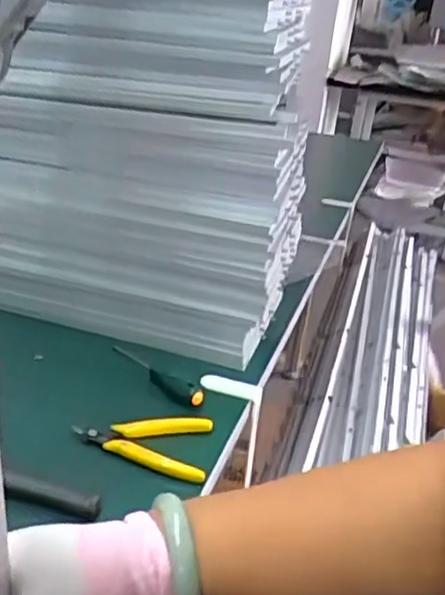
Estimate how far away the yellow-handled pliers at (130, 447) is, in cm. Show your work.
Opposite edges: (72, 426), (205, 480)
Actual size parallel to the image plane ≈ 12.7 cm
Size in pixels = sqrt((205 - 72)^2 + (480 - 426)^2) = 144 px
Focal length ≈ 680 px
Depth = focal length * actual size / size in pixels = 680 * 12.7 / 144 = 60.0 cm
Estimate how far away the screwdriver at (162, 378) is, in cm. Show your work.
Opposite edges: (113, 349), (205, 396)
Actual size parallel to the image plane ≈ 10.6 cm
Size in pixels = sqrt((205 - 113)^2 + (396 - 349)^2) = 103 px
Depth = focal length * actual size / size in pixels = 680 * 10.6 / 103 = 70.0 cm
